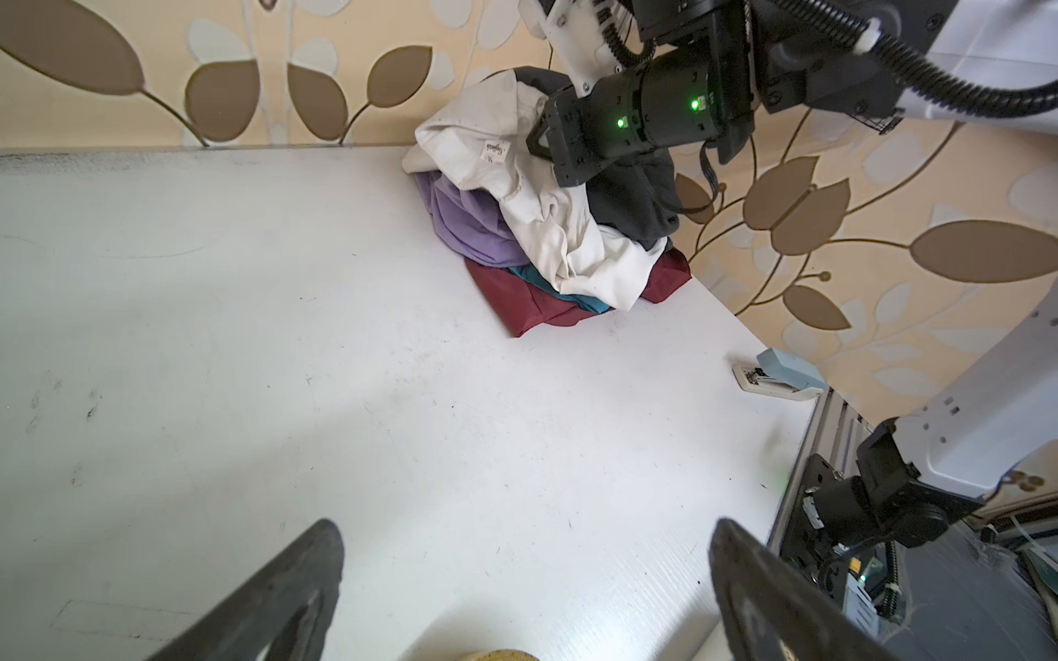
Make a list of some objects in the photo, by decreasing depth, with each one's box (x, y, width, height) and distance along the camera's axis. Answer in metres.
1. teal cloth: [509, 264, 101, 49], 0.461 m
2. purple cloth: [414, 171, 116, 97], 0.448 m
3. dark red cloth: [465, 248, 226, 89], 0.432 m
4. white cloth: [402, 71, 264, 239], 0.420 m

